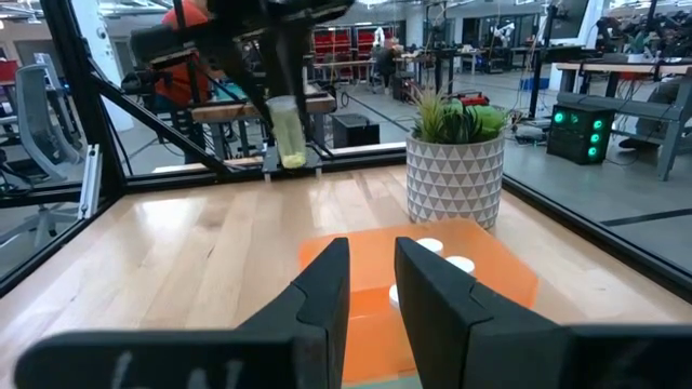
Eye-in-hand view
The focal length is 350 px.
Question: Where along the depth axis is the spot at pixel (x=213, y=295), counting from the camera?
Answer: approximately 39.0 centimeters

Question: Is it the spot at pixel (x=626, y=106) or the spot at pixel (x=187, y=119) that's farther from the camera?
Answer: the spot at pixel (x=626, y=106)

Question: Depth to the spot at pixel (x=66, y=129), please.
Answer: approximately 278.0 centimeters

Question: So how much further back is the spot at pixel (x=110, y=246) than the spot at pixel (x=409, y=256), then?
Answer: approximately 42.1 centimeters

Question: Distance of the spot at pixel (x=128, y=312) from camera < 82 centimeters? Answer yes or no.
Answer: yes

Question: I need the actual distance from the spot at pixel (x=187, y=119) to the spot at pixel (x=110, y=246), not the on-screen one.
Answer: approximately 164.1 centimeters

